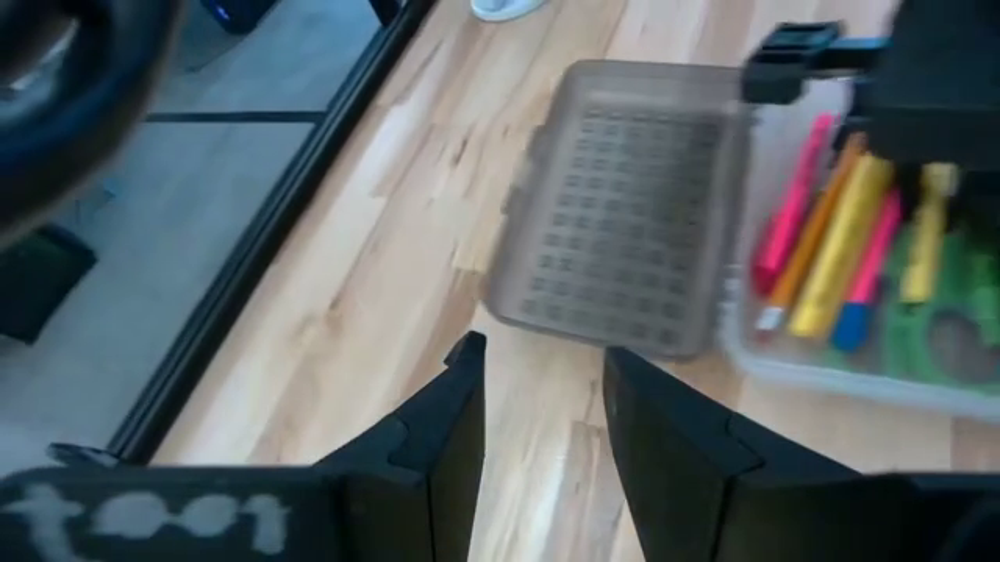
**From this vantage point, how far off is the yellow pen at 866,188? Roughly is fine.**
276mm

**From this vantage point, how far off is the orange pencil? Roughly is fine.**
287mm

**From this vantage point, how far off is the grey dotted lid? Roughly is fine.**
354mm

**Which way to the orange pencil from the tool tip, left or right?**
Right

